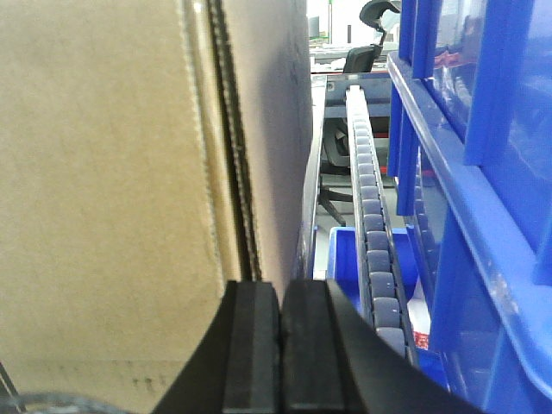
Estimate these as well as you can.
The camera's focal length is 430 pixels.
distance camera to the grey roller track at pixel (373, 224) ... 526 mm
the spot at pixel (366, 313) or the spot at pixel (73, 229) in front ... the spot at pixel (73, 229)
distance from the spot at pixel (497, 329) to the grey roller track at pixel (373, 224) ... 308 mm
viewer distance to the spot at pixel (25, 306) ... 184 mm
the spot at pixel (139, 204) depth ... 146 mm
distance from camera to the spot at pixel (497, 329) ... 220 mm
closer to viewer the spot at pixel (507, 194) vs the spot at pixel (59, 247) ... the spot at pixel (59, 247)
